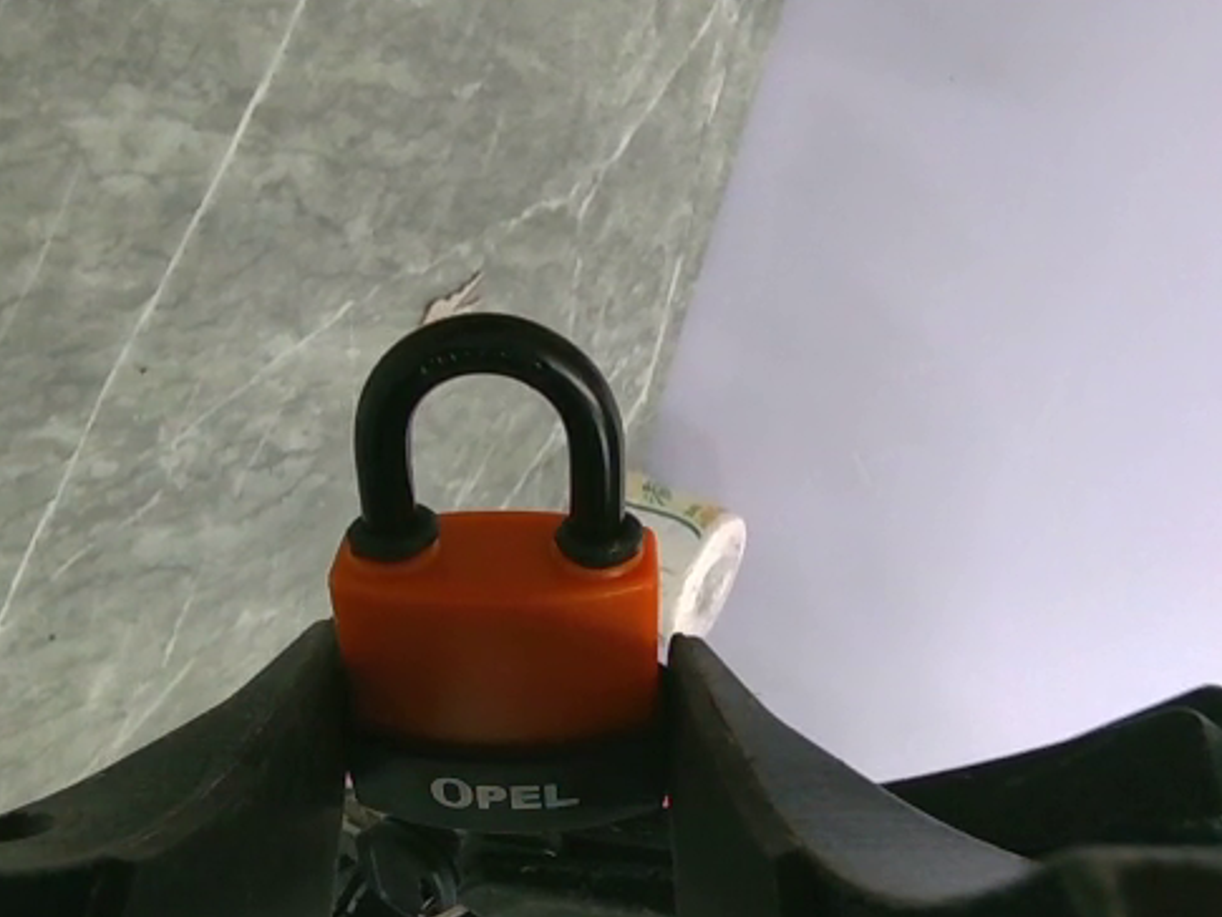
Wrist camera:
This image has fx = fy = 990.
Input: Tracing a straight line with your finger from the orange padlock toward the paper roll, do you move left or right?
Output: Right
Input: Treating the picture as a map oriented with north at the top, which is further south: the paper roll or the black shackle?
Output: The paper roll
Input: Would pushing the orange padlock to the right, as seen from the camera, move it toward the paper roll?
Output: Yes
